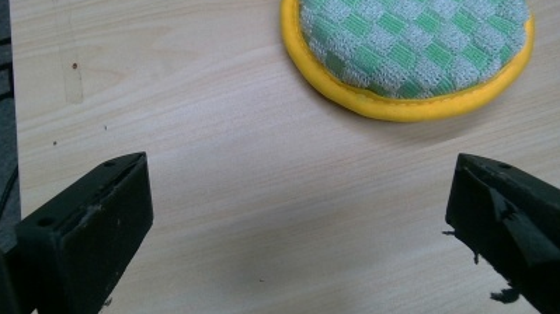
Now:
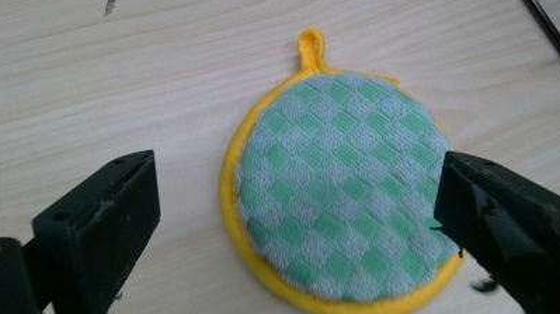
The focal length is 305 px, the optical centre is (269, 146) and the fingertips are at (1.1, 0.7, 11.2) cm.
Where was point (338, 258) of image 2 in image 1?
[403, 48]
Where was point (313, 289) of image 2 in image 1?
[378, 76]
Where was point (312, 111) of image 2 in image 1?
out of view
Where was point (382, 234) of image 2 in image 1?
[445, 31]
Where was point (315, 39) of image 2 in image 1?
out of view
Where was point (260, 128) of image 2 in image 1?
out of view
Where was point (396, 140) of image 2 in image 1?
out of view
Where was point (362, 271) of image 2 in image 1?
[427, 59]
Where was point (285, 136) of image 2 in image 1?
out of view
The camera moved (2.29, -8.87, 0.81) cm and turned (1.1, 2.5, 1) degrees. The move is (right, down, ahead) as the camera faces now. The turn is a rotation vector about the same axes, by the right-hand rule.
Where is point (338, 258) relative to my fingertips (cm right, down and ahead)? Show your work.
Match in image 1: (403, 48)
Lens distortion: small
Without the rotation = (403, 48) rotated by (-1.1, -2.5, -1) degrees = (385, 54)
Parallax in y = 54 - 258 = -204 px
Pixels from centre = 54 - 146 = -92 px
Depth = (focal length * move down - pixels from centre * move ahead) / parallax = (305 * (-8.87) - (-92) * 0.81) / (-204) = (-2705.35 - (-74.52)) / (-204) = -2630.83 / (-204) = 12.9 cm
Right of the camera = (x - centre x) * depth / focal length = (338 - 269) * 12.9 / 305 = 2.9 cm
Down from the camera = (y - centre y) * depth / focal length = (258 - 146) * 12.9 / 305 = 4.7 cm
From the fingertips = (right, down, depth) - fingertips = (2.9, 4.7, 12.9) - (1.1, 0.7, 11.2) = (1.8, 4.0, 1.7) cm
Between the fingers? no
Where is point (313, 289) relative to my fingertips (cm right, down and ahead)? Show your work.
Match in image 1: (378, 76)
Lens distortion: small
Without the rotation = (378, 76) rotated by (-1.1, -2.5, -1) degrees = (362, 81)
Parallax in y = 81 - 289 = -208 px
Pixels from centre = 81 - 146 = -65 px
Depth = (focal length * move down - pixels from centre * move ahead) / parallax = (305 * (-8.87) - (-65) * 0.81) / (-208) = (-2705.35 - (-52.65)) / (-208) = -2652.7 / (-208) = 12.8 cm
Right of the camera = (x - centre x) * depth / focal length = (313 - 269) * 12.8 / 305 = 1.8 cm
Down from the camera = (y - centre y) * depth / focal length = (289 - 146) * 12.8 / 305 = 6.0 cm
From the fingertips = (right, down, depth) - fingertips = (1.8, 6.0, 12.8) - (1.1, 0.7, 11.2) = (0.7, 5.3, 1.6) cm
Between the fingers? no
